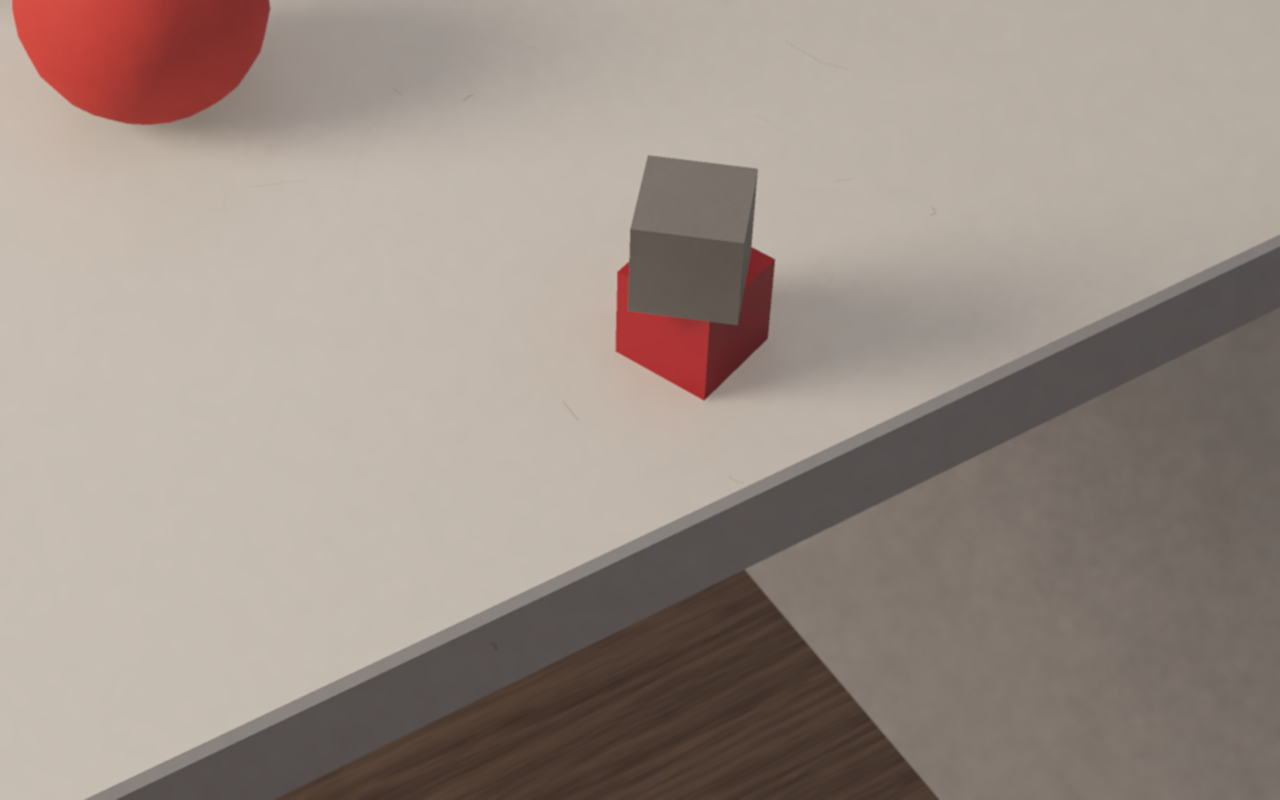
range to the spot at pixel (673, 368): 0.549 meters
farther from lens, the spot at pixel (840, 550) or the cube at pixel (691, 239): the spot at pixel (840, 550)
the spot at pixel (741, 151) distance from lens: 0.611 meters
